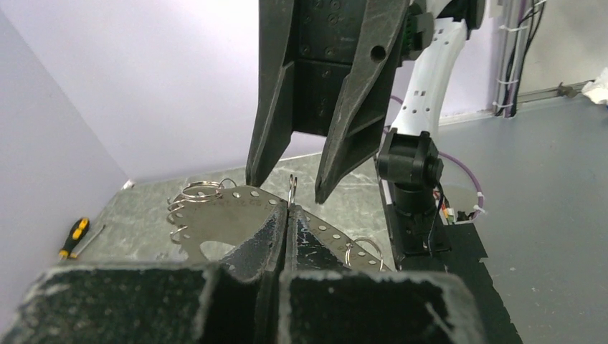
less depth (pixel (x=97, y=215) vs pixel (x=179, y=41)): Pixel (x=179, y=41).
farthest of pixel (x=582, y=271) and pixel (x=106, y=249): Pixel (x=106, y=249).
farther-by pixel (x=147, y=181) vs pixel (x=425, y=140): 19 inches.
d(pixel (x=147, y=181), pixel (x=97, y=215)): 6 inches.
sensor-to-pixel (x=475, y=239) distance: 18 inches.
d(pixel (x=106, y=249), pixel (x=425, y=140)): 27 inches.
